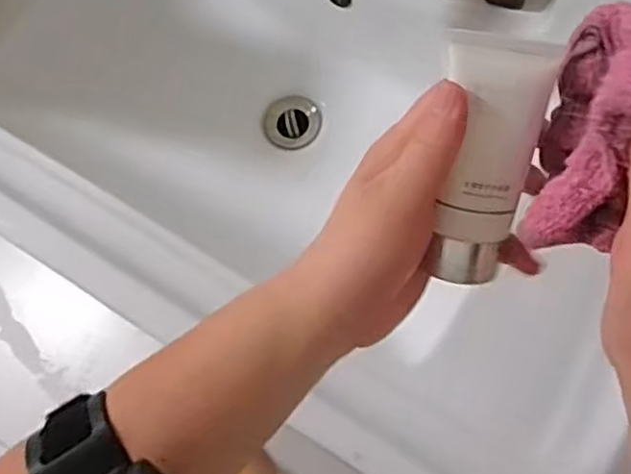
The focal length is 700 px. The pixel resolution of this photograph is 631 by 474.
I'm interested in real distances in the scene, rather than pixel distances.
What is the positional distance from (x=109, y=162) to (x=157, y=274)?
20.4cm

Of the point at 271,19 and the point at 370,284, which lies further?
the point at 271,19

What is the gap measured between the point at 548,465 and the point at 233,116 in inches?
19.00

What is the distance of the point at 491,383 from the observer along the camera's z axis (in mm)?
533

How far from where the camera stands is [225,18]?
74.8cm

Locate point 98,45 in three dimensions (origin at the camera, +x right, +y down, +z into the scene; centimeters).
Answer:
(-21.8, -19.5, 70.7)

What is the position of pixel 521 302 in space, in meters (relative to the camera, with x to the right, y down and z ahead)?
(0.157, 0.048, 0.533)

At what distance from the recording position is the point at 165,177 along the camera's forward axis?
0.787 m

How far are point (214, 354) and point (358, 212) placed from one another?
0.088 metres

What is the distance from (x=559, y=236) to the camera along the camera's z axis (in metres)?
0.283

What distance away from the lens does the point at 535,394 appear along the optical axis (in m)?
0.519

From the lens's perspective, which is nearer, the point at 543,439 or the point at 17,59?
the point at 543,439

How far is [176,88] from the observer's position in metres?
0.760

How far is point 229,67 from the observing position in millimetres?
771

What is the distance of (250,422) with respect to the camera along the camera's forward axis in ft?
1.091

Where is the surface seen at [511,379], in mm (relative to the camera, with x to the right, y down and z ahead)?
(146, 103, 528)

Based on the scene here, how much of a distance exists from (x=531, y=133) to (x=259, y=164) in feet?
1.752

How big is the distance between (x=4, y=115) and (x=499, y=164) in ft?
1.722

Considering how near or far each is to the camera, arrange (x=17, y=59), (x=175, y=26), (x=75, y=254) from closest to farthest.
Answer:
(x=75, y=254) → (x=17, y=59) → (x=175, y=26)

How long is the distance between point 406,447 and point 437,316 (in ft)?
0.315

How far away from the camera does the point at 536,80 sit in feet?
0.985

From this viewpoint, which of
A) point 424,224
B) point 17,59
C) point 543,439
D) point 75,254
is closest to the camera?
point 424,224

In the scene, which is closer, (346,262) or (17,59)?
(346,262)
